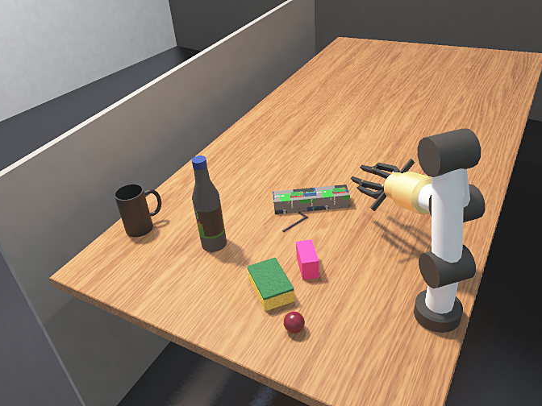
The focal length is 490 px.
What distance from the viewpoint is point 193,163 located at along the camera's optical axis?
991mm

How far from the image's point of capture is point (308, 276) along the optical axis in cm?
102.0

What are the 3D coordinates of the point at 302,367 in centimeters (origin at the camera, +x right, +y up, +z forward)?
(5.5, -28.8, 85.3)

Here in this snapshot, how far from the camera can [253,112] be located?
1.684 metres

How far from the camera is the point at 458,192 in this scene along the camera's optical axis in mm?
768

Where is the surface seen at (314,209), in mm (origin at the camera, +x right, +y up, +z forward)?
(106, -17, 1209)

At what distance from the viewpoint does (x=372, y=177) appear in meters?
1.311

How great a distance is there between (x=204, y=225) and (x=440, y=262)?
1.632 feet

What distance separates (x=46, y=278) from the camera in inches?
48.24

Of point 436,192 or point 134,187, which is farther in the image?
point 134,187

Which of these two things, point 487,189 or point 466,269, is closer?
point 466,269

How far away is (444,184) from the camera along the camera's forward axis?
764 millimetres

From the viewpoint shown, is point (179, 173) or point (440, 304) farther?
point (179, 173)

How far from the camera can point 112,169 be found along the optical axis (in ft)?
4.409

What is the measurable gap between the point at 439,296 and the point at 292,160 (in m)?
0.658

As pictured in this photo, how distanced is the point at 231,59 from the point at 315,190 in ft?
2.486

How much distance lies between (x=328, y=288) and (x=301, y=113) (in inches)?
31.64
